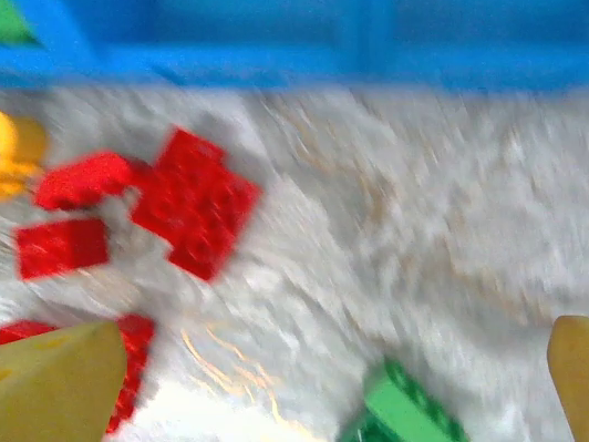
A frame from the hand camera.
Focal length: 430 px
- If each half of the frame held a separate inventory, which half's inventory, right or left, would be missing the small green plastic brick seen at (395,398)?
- Left.
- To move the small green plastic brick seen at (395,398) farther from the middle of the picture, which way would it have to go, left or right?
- Right.
